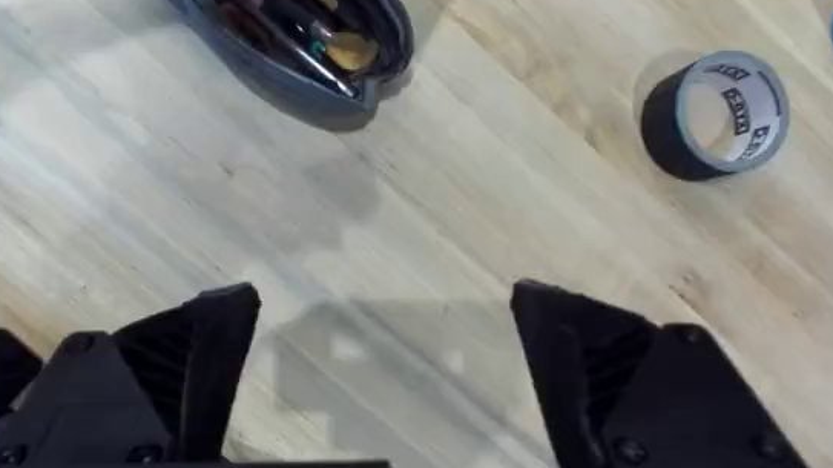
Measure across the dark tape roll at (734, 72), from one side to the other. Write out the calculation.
Physical span ≈ 8.8 cm
Edges: (696, 61), (733, 172)
Span in pixels = sqrt((733 - 696)^2 + (172 - 61)^2) = 117 px
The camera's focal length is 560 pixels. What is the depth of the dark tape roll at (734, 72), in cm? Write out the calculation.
Distance = focal length * physical span / span in pixels = 560 * 8.8 / 117 = 42.1 cm
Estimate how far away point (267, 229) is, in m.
0.438
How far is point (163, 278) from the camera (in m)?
0.430
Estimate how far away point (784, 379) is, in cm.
47.7
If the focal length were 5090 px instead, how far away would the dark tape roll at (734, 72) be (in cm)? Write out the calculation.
Distance = focal length * physical span / span in pixels = 5090 * 8.8 / 117 = 382.8 cm
